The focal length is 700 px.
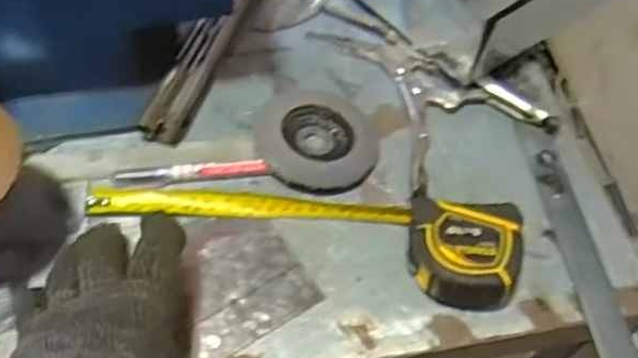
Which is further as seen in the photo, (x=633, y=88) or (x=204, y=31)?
(x=633, y=88)

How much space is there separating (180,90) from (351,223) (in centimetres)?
16.4

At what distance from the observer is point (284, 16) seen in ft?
1.968

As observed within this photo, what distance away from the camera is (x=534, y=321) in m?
0.469

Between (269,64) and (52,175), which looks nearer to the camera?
(52,175)

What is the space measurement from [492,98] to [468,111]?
0.021m

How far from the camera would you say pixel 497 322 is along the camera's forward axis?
0.470m

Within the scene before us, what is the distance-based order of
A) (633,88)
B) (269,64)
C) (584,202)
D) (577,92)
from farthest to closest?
1. (577,92)
2. (633,88)
3. (269,64)
4. (584,202)

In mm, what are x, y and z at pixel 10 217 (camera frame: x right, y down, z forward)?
(-216, 27, 477)

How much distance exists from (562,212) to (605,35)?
2.332ft

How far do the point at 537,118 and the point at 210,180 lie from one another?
255 mm

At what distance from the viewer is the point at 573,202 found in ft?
1.706

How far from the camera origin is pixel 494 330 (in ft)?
1.525

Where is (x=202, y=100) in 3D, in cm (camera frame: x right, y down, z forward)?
(-9.1, -6.2, 54.3)

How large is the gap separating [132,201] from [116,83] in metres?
0.130

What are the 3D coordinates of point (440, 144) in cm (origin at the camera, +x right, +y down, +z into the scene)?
(9.5, -2.7, 54.9)

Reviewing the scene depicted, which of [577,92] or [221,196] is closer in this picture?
[221,196]

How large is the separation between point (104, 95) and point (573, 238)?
37.7 centimetres

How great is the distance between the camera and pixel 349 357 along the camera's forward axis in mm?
450

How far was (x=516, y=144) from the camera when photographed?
0.547 meters

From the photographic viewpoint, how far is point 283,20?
1.965ft

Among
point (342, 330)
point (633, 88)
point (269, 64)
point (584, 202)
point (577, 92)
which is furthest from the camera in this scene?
point (577, 92)

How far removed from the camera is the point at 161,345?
36.2 cm
